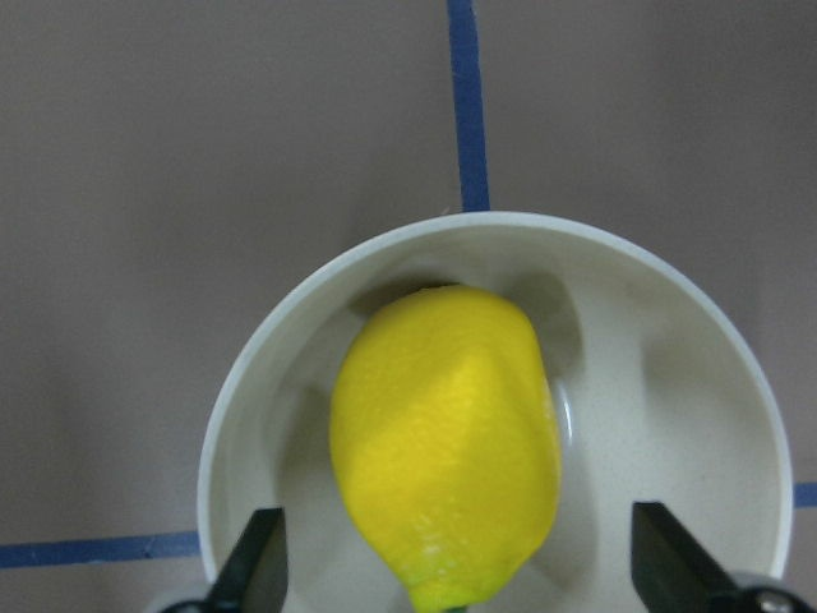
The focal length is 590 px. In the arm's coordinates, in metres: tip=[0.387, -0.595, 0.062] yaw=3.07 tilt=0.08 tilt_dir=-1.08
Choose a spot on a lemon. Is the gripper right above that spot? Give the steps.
Lemon: at (443, 433)
Spot straight below the gripper: (454, 519)
Gap right in the picture ≈ -0.003 m
Gap up in the picture ≈ 0.023 m
Picture right, in the arm's axes = (cos(yaw), sin(yaw)) = (cos(3.07), sin(3.07)) = (-0.997, 0.072)
Picture up, in the arm's axes = (-sin(yaw), cos(yaw)) = (-0.072, -0.997)
Move = gap right · picture right + gap up · picture up = -0.003 · (-0.997, 0.072) + 0.023 · (-0.072, -0.997) = (0.001, -0.023) m
Target = tip + move = (0.387, -0.595) + (0.001, -0.023) = (0.388, -0.618) m
Distance to move = √(0.001² + (-0.023)²) = 0.023 m
Lined up (within 0.02 m)? 0.023 ≥ 0.02, so no
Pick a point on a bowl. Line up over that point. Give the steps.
Bowl: at (665, 401)
Spot straight below the gripper: (454, 519)
Gap right in the picture ≈ 0.073 m
Gap up in the picture ≈ 0.022 m
Picture right, in the arm's axes = (cos(yaw), sin(yaw)) = (cos(3.07), sin(3.07)) = (-0.997, 0.072)
Picture up, in the arm's axes = (-sin(yaw), cos(yaw)) = (-0.072, -0.997)
Move = gap right · picture right + gap up · picture up = 0.073 · (-0.997, 0.072) + 0.022 · (-0.072, -0.997) = (-0.074, -0.017) m
Target = tip + move = (0.387, -0.595) + (-0.074, -0.017) = (0.313, -0.612) m
Distance to move = √((-0.074)² + (-0.017)²) = 0.076 m
Already lined up (within 0.02 m)? 0.076 ≥ 0.02, so no
